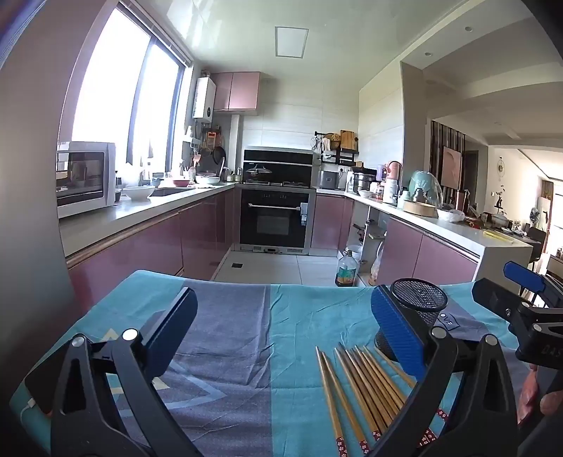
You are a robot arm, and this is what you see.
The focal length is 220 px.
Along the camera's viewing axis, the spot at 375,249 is 1.65 m out.
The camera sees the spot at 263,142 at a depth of 2.54 m.
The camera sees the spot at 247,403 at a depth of 0.15 m.
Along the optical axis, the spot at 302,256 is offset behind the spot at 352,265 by 0.66 m.
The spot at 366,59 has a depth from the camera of 1.54 m.
